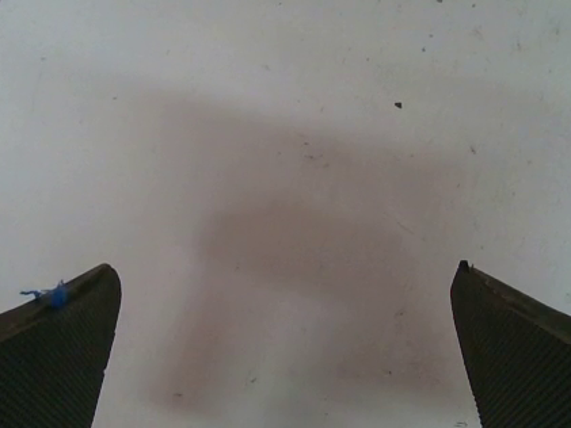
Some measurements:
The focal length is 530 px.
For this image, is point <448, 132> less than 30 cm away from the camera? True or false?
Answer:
True.
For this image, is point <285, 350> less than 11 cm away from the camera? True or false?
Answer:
False.
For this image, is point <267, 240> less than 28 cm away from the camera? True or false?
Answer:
True.
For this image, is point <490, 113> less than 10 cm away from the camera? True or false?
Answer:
False.
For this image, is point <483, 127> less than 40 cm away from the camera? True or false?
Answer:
True.
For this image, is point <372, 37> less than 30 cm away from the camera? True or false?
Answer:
True.
